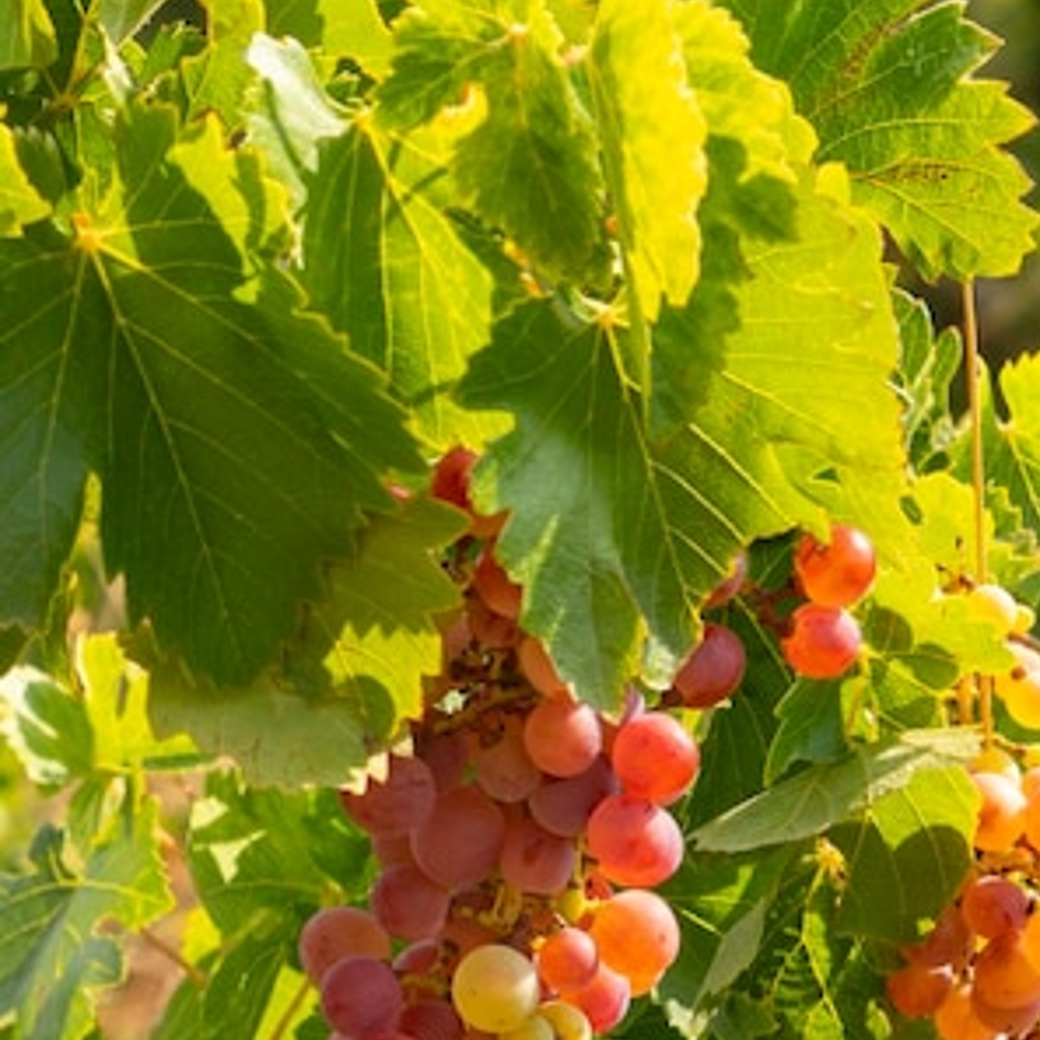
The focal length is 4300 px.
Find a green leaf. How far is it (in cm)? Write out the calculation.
Position in the image: (702, 474)
Endpoints: (527, 586), (884, 292)
Apparent size = √((884 - 527)² + (586 - 292)²) = 462 px
True size ≈ 8.3 cm
Depth = focal length · true size / apparent size = 4300 · 8.3 / 462 = 77.3 cm
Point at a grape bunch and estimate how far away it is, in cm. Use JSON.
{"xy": [491, 971], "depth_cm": 78.9}
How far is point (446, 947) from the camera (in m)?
0.814
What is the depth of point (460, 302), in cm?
77.9
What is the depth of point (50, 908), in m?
0.999
